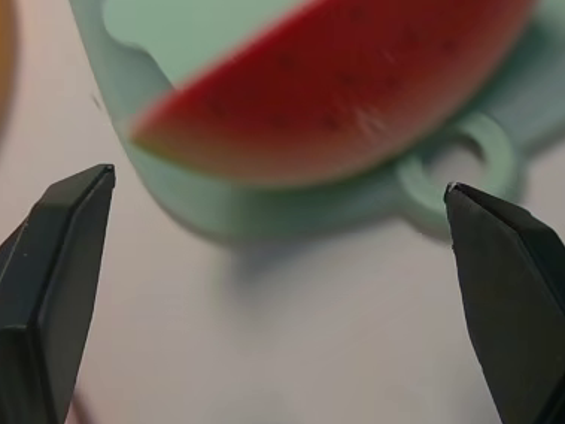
Q: Which object lies further away from the lens, the surface at (553, 287) or the surface at (394, 42)?
A: surface at (394, 42)
Q: Quick one: depth of the surface at (20, 293)? (in millimeters) Number only.
A: 81
Q: What's the as-the-crow-flies distance from the surface at (361, 379) to the surface at (20, 293)? (in millimeters) Number only.
A: 143
Q: How far away does the surface at (365, 411) sit from the point where this was shot? (in millimeters) Number only.
A: 200
Q: Find the real distance, not the image one, between the surface at (553, 287) and the surface at (394, 42). (in millimeters) Number only.
A: 85
Q: What's the distance to the surface at (276, 308) from the camera position? (in millimeters) Number only.
A: 214
Q: What's the distance to the surface at (361, 379) from the camera position? (in millimeters) Number only.
A: 202
Q: Give me the depth of the surface at (504, 3). (in millimeters) Number only.
A: 162
